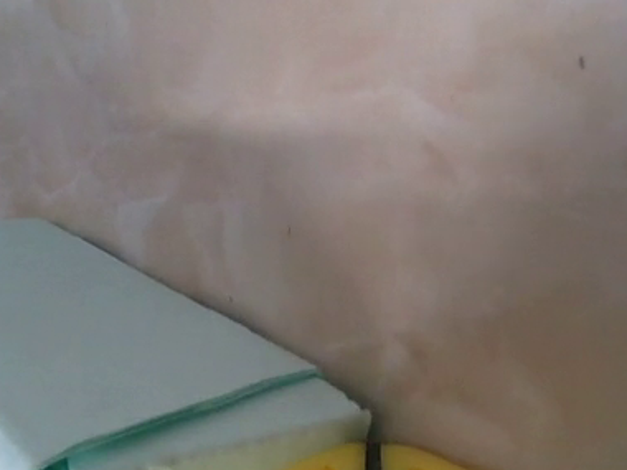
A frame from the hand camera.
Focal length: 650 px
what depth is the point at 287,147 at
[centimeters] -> 9.8 centimeters.
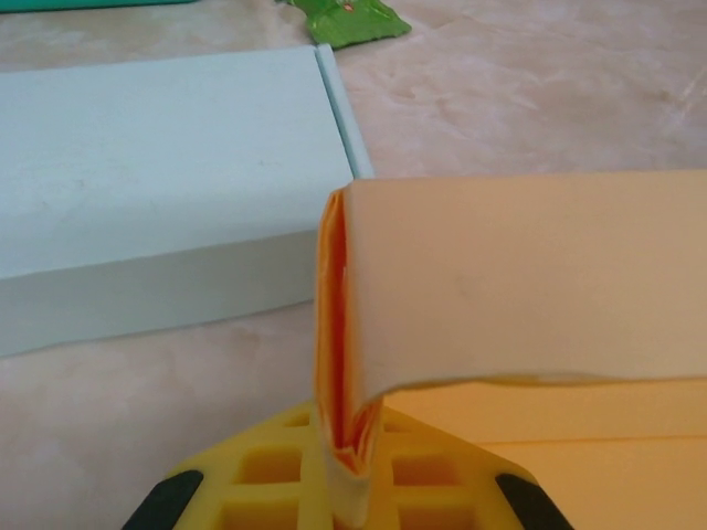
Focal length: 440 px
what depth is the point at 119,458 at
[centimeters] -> 13.6 centimeters.
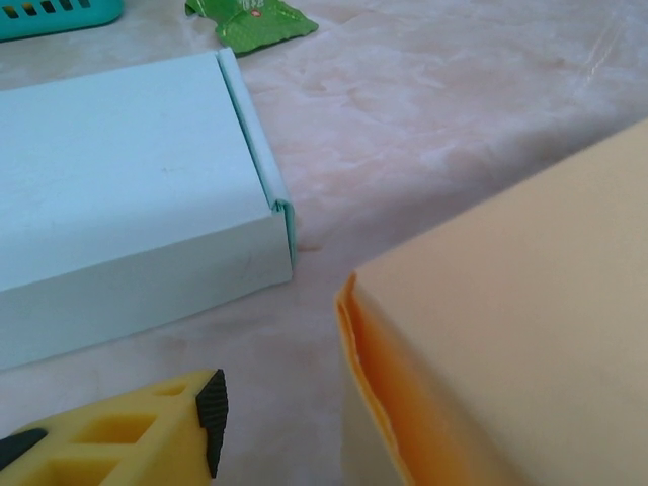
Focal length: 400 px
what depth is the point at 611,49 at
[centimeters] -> 25.6 centimeters.
